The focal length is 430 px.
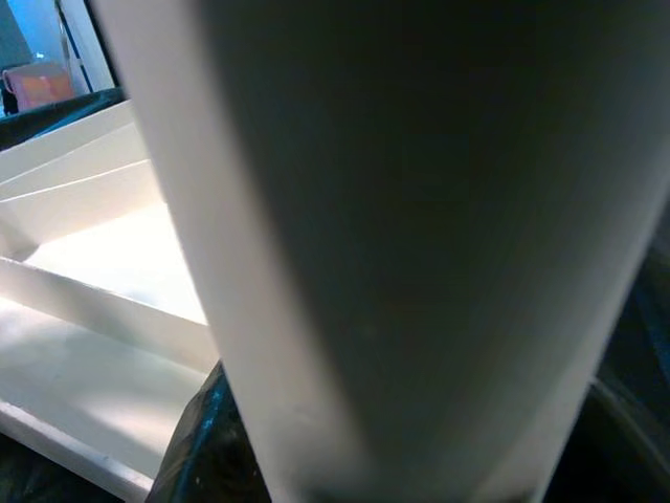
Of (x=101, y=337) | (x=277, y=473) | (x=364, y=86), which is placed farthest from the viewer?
(x=101, y=337)

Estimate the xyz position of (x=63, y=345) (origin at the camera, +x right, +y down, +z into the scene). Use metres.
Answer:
(-0.131, 0.047, 0.203)

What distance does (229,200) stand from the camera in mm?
48

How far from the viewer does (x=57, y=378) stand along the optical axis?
18.6 centimetres

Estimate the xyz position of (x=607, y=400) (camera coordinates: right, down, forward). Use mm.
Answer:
(40, 23, 63)

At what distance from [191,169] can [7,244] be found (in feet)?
0.934

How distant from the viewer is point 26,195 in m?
0.265

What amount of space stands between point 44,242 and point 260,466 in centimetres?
27.3

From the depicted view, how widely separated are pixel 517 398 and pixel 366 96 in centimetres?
4.5

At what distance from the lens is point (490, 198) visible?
4.4cm

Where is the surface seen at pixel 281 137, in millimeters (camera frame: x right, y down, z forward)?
(-5, -11, 43)

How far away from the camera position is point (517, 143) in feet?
0.139

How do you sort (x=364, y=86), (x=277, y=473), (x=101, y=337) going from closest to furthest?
(x=364, y=86), (x=277, y=473), (x=101, y=337)

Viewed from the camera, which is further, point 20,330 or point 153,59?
point 20,330

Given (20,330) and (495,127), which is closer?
(495,127)

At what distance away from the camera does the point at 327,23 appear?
0.123 ft

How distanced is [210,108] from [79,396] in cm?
18.0

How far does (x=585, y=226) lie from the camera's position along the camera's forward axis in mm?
52

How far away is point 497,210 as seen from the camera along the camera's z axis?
45 millimetres

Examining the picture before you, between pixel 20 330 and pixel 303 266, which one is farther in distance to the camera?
pixel 20 330

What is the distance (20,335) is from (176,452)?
0.202m

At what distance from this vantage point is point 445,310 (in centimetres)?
4.9
